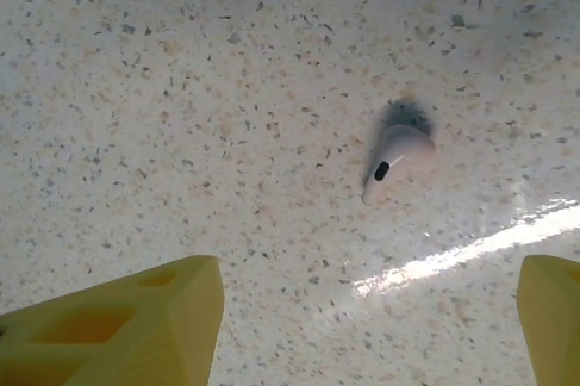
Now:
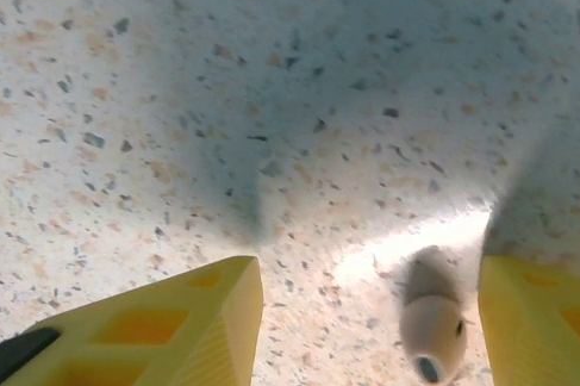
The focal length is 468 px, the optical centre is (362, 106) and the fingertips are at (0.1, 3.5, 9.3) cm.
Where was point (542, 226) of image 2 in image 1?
[393, 63]
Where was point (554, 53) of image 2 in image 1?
out of view
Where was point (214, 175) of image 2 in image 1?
[200, 46]
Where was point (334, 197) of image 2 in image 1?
[271, 54]
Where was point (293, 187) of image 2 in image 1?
[247, 50]
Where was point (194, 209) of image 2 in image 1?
[188, 72]
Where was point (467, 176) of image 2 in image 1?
[345, 32]
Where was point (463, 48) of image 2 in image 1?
out of view
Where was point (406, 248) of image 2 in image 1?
[316, 87]
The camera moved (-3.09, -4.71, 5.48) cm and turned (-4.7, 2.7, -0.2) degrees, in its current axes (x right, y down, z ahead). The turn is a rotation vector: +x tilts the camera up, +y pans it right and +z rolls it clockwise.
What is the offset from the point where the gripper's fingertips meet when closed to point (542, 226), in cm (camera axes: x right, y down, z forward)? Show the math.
In image 1: (393, 63)
Lens distortion: small
Without the rotation = (393, 63) rotated by (4.7, -2.7, 0.2) degrees = (371, 24)
Parallax in y = 24 − 226 = -202 px
Pixels from centre = 24 − 106 = -82 px
Depth = (focal length × move down − pixels from centre × move ahead) / parallax = (468 × (-4.71) − (-82) × 5.48) / (-202) = (-2204.28 − (-449.36)) / (-202) = -1754.92 / (-202) = 8.7 cm
Right of the camera = (x − centre x) × depth / focal length = (542 − 362) × 8.7 / 468 = 3.3 cm
Down from the camera = (y − centre y) × depth / focal length = (226 − 106) × 8.7 / 468 = 2.2 cm
Offset = (right, down, depth) − fingertips = (3.3, 2.2, 8.7) − (0.1, 3.5, 9.3) = (3.2, -1.3, -0.6) cm
Between the fingers? maybe
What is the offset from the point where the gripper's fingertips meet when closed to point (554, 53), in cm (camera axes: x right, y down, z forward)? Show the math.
In image 1: out of view, so can't triangulate
Depth ≈ 7.4 cm
Right of the camera = (x − centre x) × depth / focal length = (554 − 362) × 7.4 / 468 = 3.0 cm
Down from the camera = (y − centre y) × depth / focal length = (53 − 106) × 7.4 / 468 = -0.8 cm
Offset = (right, down, depth) − fingertips = (3.0, -0.8, 7.4) − (0.1, 3.5, 9.3) = (2.9, -4.3, -1.9) cm
Between the fingers? no
